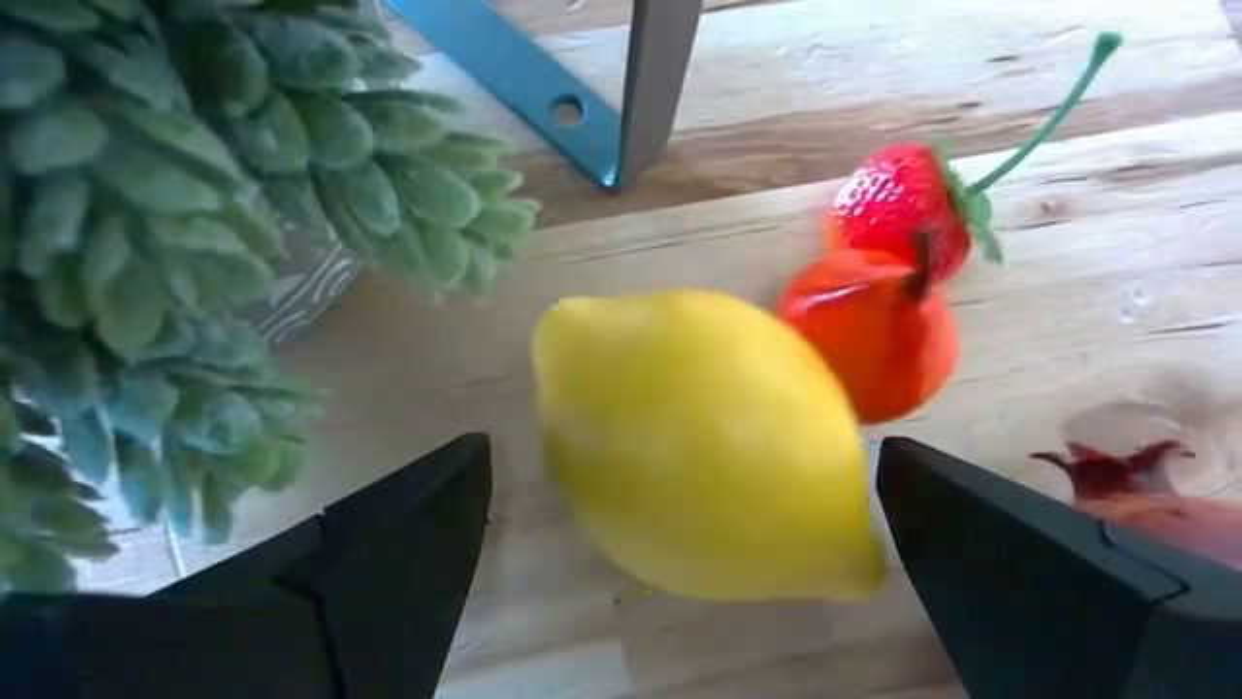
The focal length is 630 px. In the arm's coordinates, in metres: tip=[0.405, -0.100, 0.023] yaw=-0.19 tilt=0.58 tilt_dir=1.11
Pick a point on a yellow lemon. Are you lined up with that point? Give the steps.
Yellow lemon: pixel (705, 453)
Where the gripper would land: (683, 465)
Gap right in the image ~ -0.002 m
Gap up in the image ~ 0.001 m
Image right, in the arm's axes = (cos(yaw), sin(yaw)) = (cos(-0.19), sin(-0.19)) = (0.982, -0.189)
Image up, in the arm's axes = (-sin(yaw), cos(yaw)) = (0.189, 0.982)
Move = gap right * image right + gap up * image up = -0.002 * (0.982, -0.189) + 0.001 * (0.189, 0.982) = (-0.002, 0.001) m
Target = tip + move = (0.405, -0.100) + (-0.002, 0.001) = (0.403, -0.099) m
Distance to move = sqrt((-0.002)**2 + 0.001**2) = 0.002 m
Lined up (within 0.02 m)? 0.002 < 0.02, so yes
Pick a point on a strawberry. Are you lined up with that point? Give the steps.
Strawberry: pixel (903, 195)
Where the gripper would land: (683, 465)
Gap right in the image ~ 0.043 m
Gap up in the image ~ 0.051 m
Image right, in the arm's axes = (cos(yaw), sin(yaw)) = (cos(-0.19), sin(-0.19)) = (0.982, -0.189)
Image up, in the arm's axes = (-sin(yaw), cos(yaw)) = (0.189, 0.982)
Move = gap right * image right + gap up * image up = 0.043 * (0.982, -0.189) + 0.051 * (0.189, 0.982) = (0.052, 0.042) m
Target = tip + move = (0.405, -0.100) + (0.052, 0.042) = (0.457, -0.058) m
Distance to move = sqrt(0.052**2 + 0.042**2) = 0.067 m
Lined up (within 0.02 m)? 0.067 >= 0.02, so no
